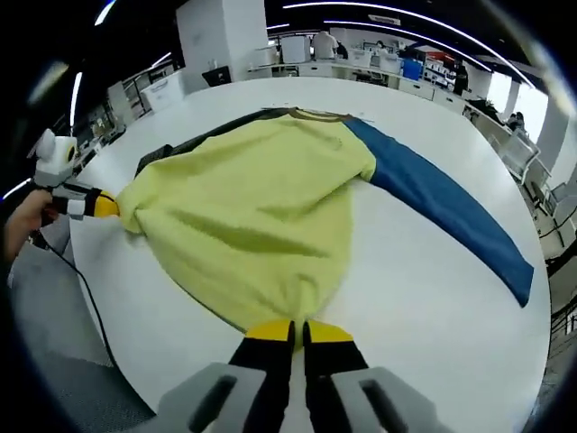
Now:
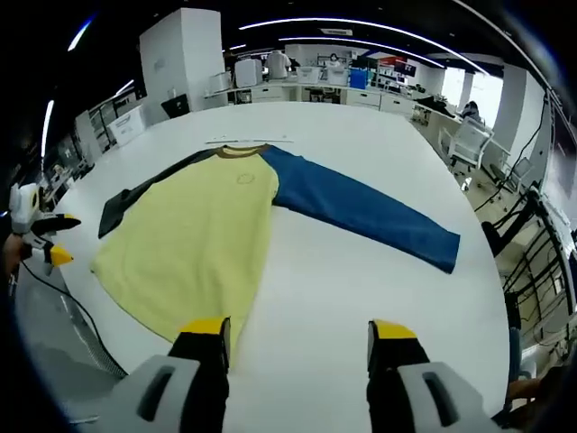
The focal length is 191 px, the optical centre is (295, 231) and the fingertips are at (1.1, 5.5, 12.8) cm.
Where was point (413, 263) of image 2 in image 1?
[493, 283]
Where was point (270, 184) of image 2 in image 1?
[361, 156]
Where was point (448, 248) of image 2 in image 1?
[523, 277]
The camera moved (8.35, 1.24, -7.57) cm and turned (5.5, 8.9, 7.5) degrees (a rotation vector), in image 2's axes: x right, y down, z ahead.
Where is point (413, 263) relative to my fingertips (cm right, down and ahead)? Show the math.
Match in image 1: (493, 283)
Lens distortion: too large to triangulate
Depth ≈ 21.5 cm
Right of the camera ≈ 15.5 cm
Down from the camera ≈ 4.2 cm
From the fingertips = (right, down, depth) - fingertips = (15.5, 4.2, 21.5) - (1.1, 5.5, 12.8) = (14.4, -1.3, 8.7) cm
Is that point where the fingertips would close? no
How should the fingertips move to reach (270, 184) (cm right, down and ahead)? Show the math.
Match in image 1: (361, 156)
Lens distortion: too large to triangulate
Depth ≈ 31.5 cm
Right of the camera ≈ -4.4 cm
Down from the camera ≈ -8.1 cm
From the fingertips = (right, down, depth) - fingertips = (-4.4, -8.1, 31.5) - (1.1, 5.5, 12.8) = (-5.5, -13.6, 18.7) cm
Is that point where the fingertips would close? no
